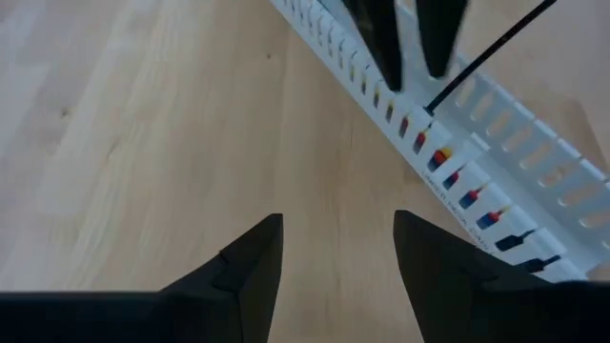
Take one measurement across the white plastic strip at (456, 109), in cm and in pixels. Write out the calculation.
True size ≈ 6.6 cm
Edge pixels: (410, 163), (485, 76)
Apparent size = √((485 - 410)² + (163 - 76)²) = 115 px
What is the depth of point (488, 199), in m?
0.155
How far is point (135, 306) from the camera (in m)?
0.034
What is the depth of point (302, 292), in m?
0.179
